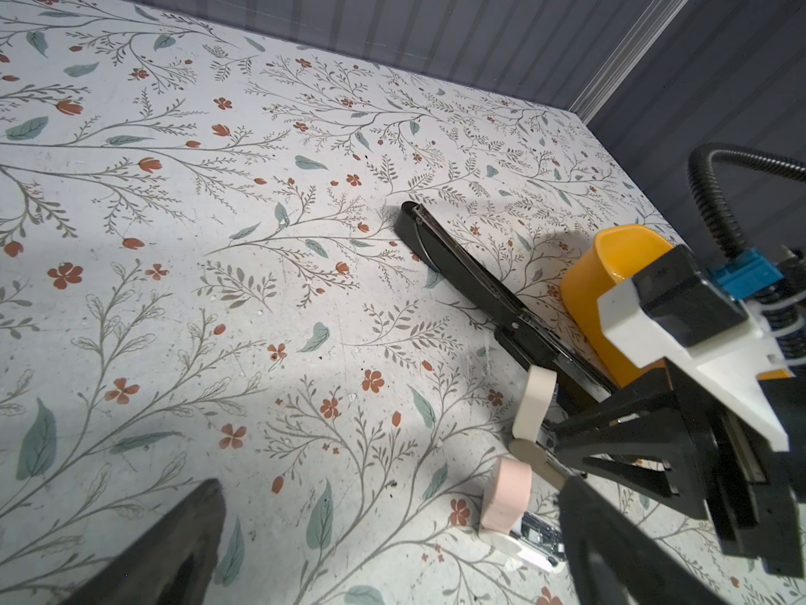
Left/right offset of the yellow bin at pixel (627,246) with respect to the end effector?
A: 28.4cm right
B: 28.4cm left
A
Estimate how much forward motion is left before the fingertips draw level with the yellow bin at pixel (627,246).
A: 22.8cm
B: 32.0cm
B
